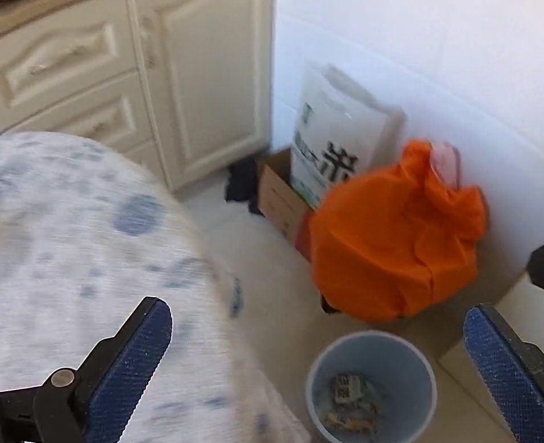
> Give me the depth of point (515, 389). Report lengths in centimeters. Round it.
7 centimeters.
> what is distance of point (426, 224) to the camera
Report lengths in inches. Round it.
26 inches.
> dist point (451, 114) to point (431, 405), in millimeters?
558 millimeters.
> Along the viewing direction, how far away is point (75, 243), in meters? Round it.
0.23 meters.
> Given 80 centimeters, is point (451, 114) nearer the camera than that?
Yes.
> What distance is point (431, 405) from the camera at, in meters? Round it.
0.53 meters.
